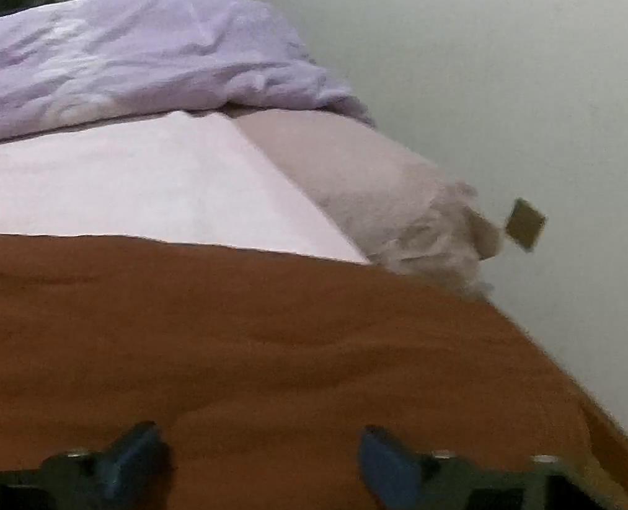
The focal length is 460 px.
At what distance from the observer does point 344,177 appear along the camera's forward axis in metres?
0.43

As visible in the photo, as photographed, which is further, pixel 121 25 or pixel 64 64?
pixel 121 25

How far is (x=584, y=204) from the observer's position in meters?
0.81

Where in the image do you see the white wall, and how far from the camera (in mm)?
(535, 95), 853 mm

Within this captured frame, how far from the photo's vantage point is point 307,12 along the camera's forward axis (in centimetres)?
142.5

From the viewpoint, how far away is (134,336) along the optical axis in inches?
6.71

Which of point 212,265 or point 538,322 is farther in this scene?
point 538,322

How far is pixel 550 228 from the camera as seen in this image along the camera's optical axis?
87.7cm

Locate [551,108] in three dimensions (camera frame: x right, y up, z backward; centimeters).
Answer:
(48.6, 31.3, -82.8)

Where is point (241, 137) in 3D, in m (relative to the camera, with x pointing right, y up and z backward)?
(-0.067, 0.114, -0.434)

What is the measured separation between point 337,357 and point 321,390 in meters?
0.02

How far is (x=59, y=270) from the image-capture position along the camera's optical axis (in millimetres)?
194

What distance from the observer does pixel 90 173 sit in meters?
0.33

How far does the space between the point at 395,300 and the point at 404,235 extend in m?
0.20

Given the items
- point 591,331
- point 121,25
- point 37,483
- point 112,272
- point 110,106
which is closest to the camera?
point 37,483

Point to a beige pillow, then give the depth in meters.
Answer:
[380,188], 0.432 meters

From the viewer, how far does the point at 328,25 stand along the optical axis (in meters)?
1.35

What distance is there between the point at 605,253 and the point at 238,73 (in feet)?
2.39

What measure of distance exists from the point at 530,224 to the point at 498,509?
95.1 centimetres

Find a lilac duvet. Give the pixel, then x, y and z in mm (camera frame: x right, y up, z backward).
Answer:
(39, 76), at (-282, 205, -409)
